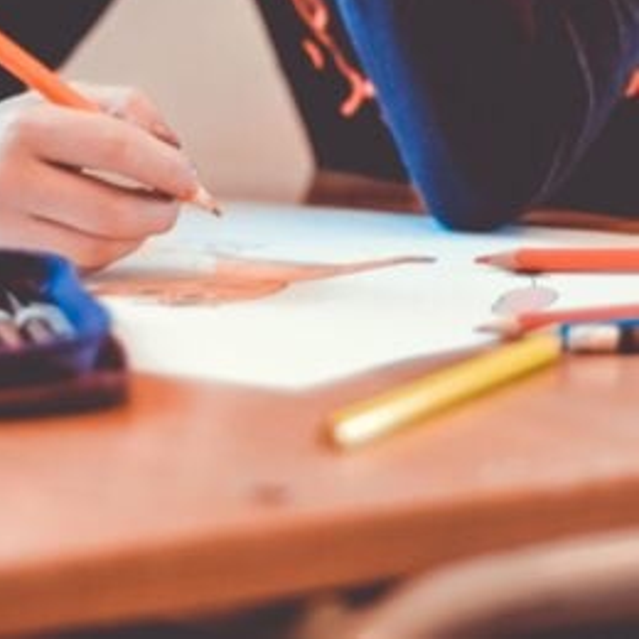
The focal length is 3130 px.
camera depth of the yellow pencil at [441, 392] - 95.2 centimetres
